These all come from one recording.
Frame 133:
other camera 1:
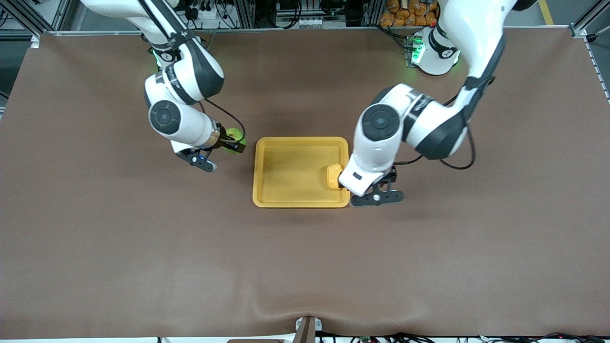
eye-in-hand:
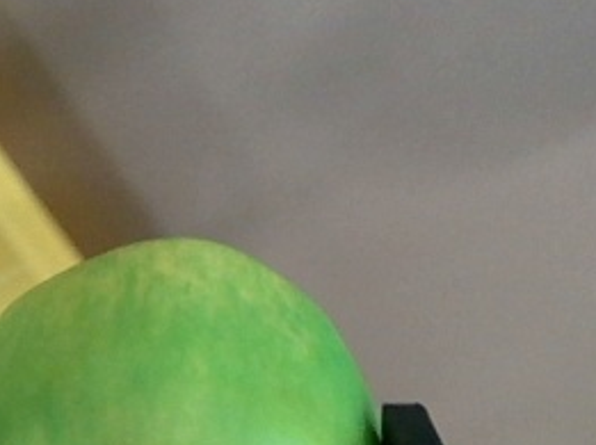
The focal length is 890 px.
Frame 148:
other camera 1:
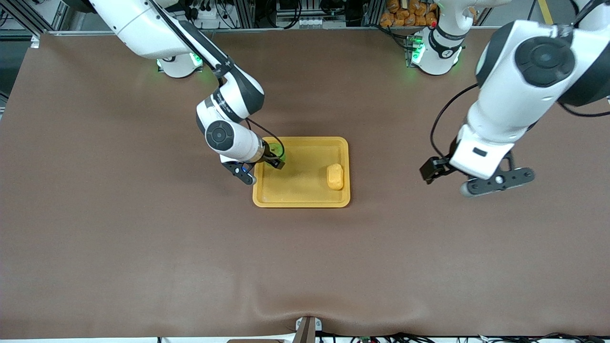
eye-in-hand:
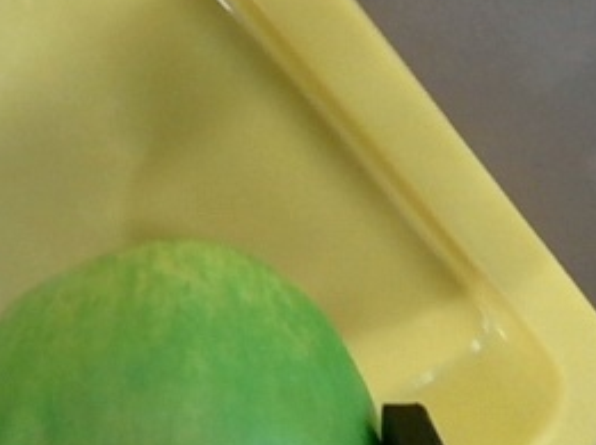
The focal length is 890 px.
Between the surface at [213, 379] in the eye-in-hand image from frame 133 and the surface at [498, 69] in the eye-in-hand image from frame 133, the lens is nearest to the surface at [213, 379] in the eye-in-hand image from frame 133.
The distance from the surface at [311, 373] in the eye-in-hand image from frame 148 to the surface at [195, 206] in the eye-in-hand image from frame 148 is 3 inches.
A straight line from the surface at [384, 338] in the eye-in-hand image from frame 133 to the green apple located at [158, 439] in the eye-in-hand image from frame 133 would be 9 inches long.
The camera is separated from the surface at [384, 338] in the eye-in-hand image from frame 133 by 14 inches.
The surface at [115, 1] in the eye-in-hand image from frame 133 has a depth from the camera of 10 inches.
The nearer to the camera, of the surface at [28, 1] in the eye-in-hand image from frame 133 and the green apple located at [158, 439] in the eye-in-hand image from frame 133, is the green apple located at [158, 439] in the eye-in-hand image from frame 133.
